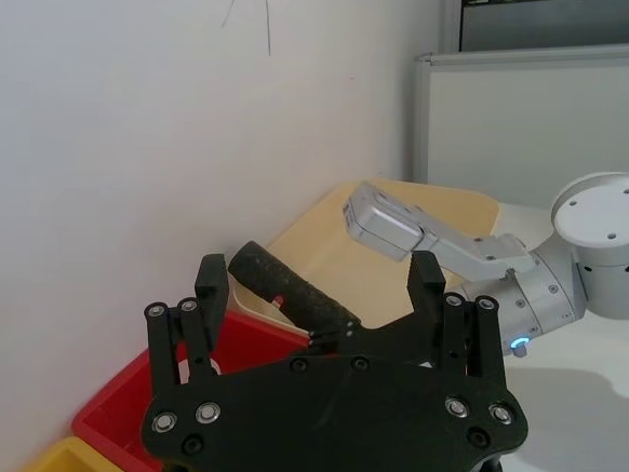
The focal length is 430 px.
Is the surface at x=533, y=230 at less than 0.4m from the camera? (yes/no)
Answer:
no
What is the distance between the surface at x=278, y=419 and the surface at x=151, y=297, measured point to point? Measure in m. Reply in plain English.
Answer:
Somewhere around 0.363m.
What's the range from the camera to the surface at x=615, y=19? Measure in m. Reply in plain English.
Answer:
Somewhere near 0.874m.
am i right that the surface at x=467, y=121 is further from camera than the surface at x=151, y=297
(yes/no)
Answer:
yes
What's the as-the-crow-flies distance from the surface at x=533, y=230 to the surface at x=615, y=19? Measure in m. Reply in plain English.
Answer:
Roughly 0.540m.
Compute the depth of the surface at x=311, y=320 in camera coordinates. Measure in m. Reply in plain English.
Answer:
That's 0.440m.
